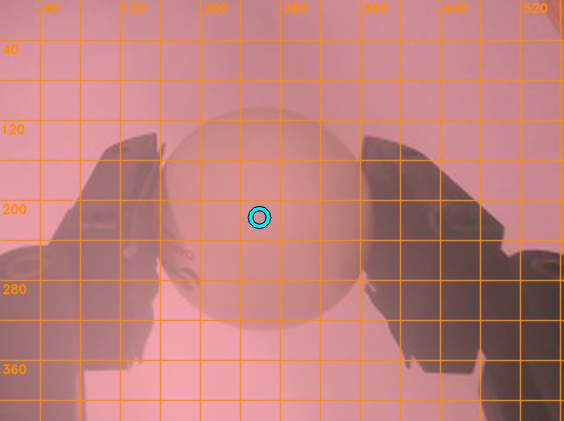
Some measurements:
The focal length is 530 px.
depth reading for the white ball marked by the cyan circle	8.4cm
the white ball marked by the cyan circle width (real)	3.8cm
